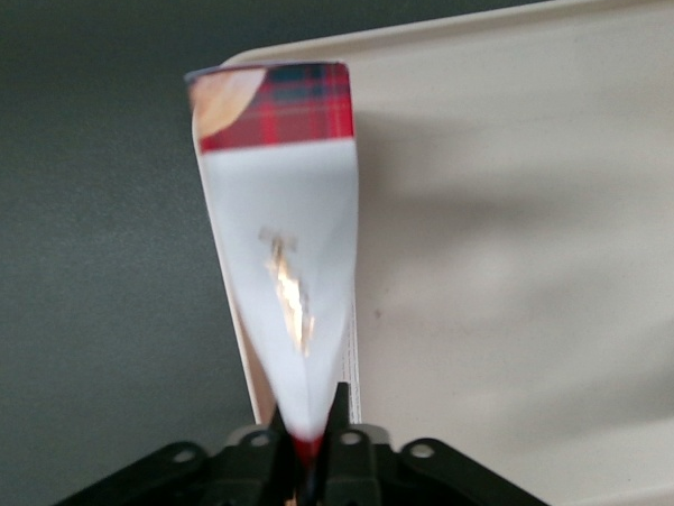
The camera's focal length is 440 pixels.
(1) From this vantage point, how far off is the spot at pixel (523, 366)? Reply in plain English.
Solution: The camera's distance to the spot at pixel (523, 366) comes out to 22.7 cm.
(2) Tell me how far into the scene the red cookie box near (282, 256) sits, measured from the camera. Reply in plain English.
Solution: In camera coordinates, the red cookie box near (282, 256) has a depth of 11.8 cm.
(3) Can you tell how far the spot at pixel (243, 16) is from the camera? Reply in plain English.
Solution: The range from the camera to the spot at pixel (243, 16) is 19.8 cm.
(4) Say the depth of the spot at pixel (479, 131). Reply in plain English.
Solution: The picture puts the spot at pixel (479, 131) at a depth of 20.9 cm.
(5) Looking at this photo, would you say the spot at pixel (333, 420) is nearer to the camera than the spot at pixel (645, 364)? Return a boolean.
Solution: true
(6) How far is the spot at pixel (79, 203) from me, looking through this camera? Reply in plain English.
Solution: From the look of it, the spot at pixel (79, 203) is 20.7 cm from the camera.
